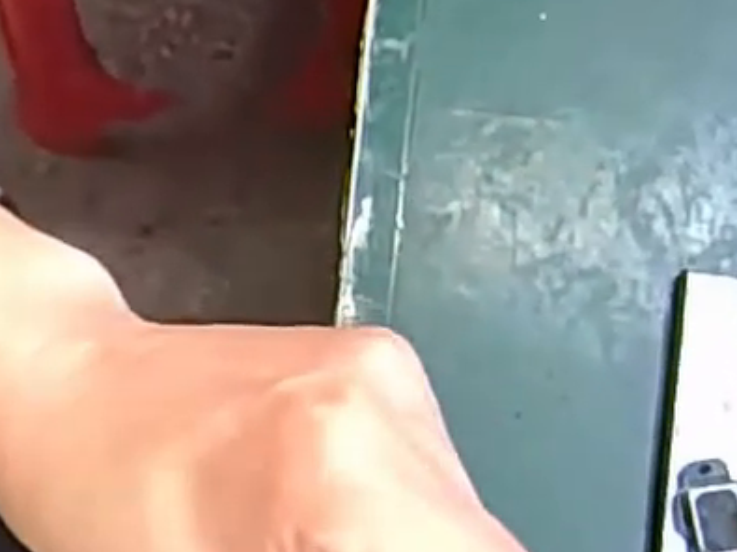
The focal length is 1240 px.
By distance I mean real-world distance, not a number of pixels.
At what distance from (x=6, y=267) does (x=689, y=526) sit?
16.1 centimetres

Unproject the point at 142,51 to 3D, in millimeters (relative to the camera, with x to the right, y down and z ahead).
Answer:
(-198, -197, 1107)

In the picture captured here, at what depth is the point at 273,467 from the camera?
20.5cm

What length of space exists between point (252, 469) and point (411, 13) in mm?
154

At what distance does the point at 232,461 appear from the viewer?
21.0cm

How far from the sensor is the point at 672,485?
0.283 metres

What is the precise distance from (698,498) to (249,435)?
4.75 inches

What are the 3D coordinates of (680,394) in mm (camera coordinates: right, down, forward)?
(74, 28, 291)

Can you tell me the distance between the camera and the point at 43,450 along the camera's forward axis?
227 mm

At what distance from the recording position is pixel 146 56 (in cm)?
110.8

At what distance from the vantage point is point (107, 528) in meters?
0.221

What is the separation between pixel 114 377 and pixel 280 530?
0.048 meters

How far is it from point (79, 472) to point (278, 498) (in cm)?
4.1

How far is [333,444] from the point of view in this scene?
0.202 m

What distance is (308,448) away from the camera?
20.3cm

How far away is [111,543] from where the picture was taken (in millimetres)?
222

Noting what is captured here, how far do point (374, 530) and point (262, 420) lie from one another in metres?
0.026

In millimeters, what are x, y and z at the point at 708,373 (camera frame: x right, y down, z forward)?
(81, 23, 292)
